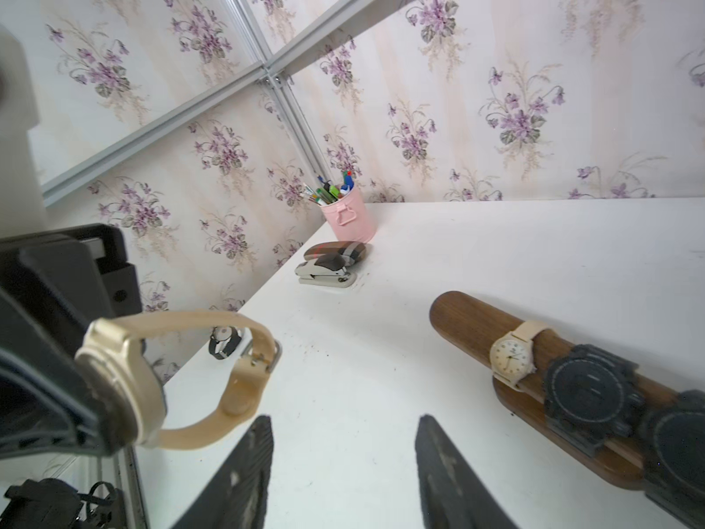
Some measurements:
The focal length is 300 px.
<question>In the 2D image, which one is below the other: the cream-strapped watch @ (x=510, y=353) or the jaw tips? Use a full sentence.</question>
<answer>The jaw tips appear below the cream-strapped watch @ (x=510, y=353) in the 2D image.</answer>
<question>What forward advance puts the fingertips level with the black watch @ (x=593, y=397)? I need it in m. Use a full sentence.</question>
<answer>Along the gripper's pointing direction, the black watch @ (x=593, y=397) lies ahead of the fingertips by 0.08 m.</answer>
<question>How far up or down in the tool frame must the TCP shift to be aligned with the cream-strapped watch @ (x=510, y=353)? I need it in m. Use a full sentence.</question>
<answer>The up/down offset of the cream-strapped watch @ (x=510, y=353) from the tool axis, in the gripper frame, is 0.09 m down.</answer>
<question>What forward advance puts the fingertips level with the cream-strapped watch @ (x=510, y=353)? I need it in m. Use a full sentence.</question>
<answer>Along the gripper's pointing direction, the cream-strapped watch @ (x=510, y=353) lies ahead of the fingertips by 0.13 m.</answer>
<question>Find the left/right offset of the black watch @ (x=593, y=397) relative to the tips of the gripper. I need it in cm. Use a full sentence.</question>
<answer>Lining my fingers up with the black watch @ (x=593, y=397) takes a sideways move of 17 cm right.</answer>
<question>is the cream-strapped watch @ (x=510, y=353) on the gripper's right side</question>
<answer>Yep</answer>
